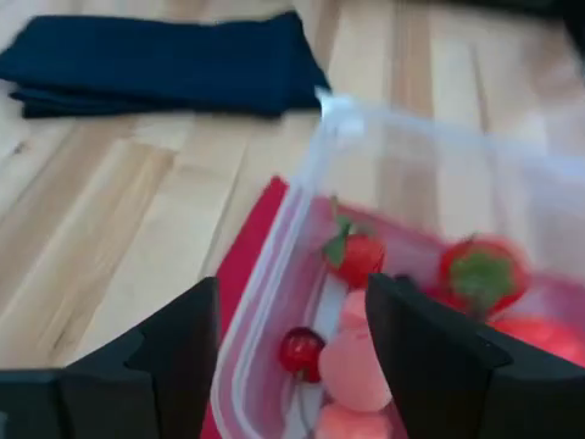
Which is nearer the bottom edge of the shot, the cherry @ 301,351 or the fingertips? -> The cherry @ 301,351 is nearer the bottom of the shot than the fingertips.
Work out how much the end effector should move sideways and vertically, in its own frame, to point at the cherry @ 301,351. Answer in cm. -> The alignment correction needed for the cherry @ 301,351 in the gripper's own frame is 1.0 cm right and 5.4 cm down.
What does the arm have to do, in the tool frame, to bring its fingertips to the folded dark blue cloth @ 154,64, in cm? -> Move 8.9 cm left, 6.7 cm up and 23.2 cm forward.
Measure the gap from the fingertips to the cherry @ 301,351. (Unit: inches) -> That's about 2.8 in.
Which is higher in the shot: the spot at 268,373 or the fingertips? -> In the shot, the fingertips appear higher than the spot at 268,373.
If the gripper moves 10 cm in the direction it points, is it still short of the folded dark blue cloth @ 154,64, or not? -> yes
